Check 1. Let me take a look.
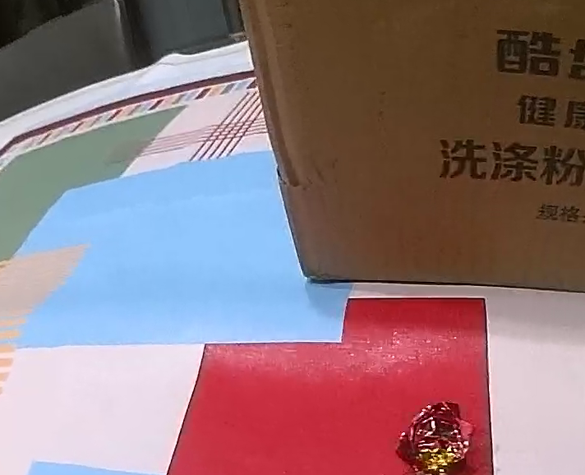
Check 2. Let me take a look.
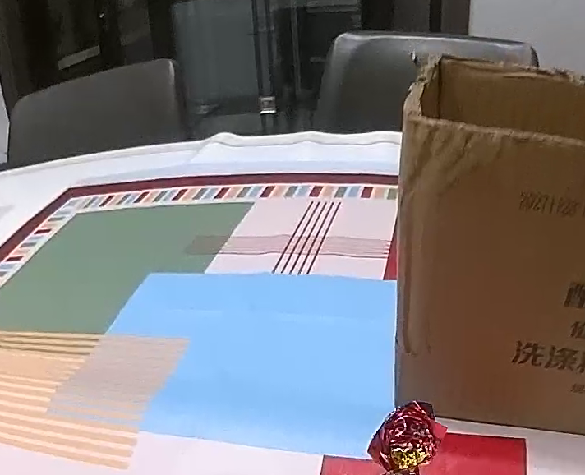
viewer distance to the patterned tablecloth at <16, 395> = 29.7 centimetres
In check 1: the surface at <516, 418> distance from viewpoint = 12.8 centimetres
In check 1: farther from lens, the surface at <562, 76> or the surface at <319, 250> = the surface at <319, 250>
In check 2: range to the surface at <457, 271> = 18.6 centimetres
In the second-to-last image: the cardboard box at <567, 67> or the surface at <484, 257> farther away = the surface at <484, 257>
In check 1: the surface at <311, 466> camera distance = 13.1 centimetres
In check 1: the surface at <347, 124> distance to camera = 14.6 centimetres
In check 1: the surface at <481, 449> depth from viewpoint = 12.3 centimetres
